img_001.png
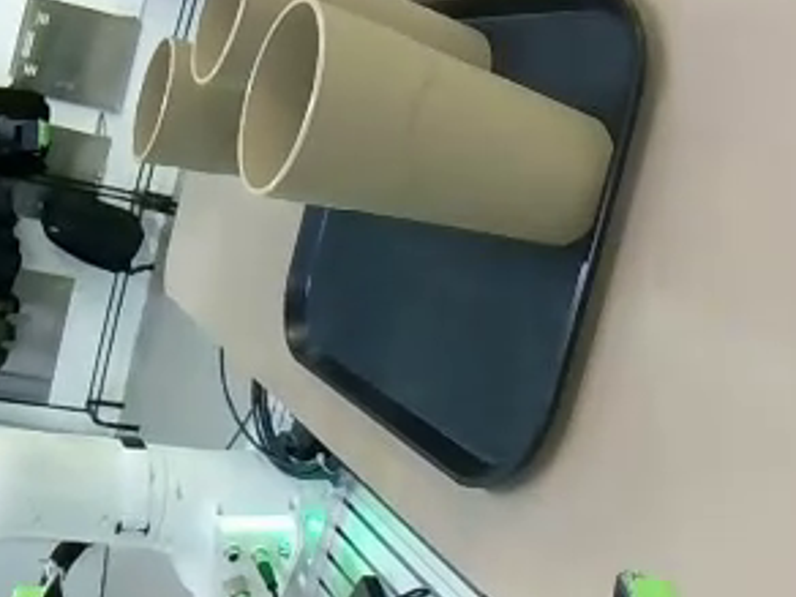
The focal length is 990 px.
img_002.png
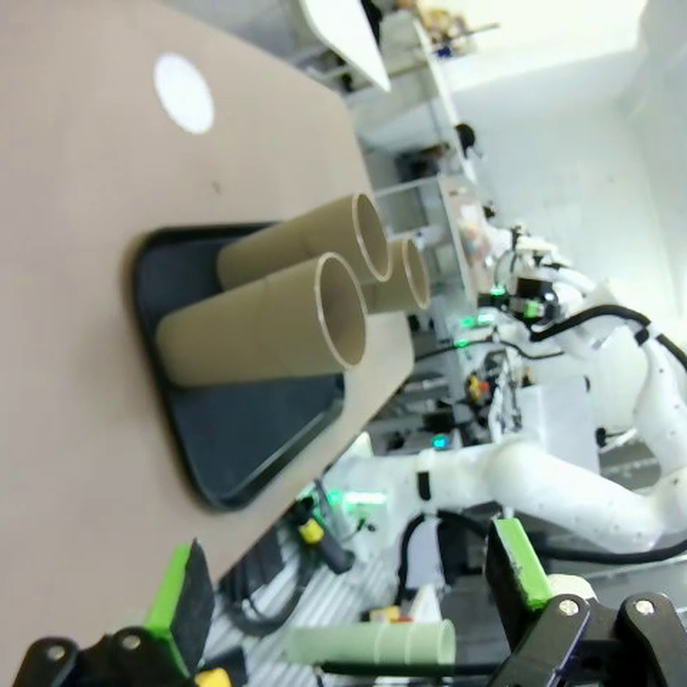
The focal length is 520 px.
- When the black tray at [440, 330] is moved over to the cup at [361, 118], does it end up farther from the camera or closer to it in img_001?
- Closer
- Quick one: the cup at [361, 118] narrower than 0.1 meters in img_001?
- Yes
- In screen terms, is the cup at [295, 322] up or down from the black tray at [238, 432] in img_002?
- Up
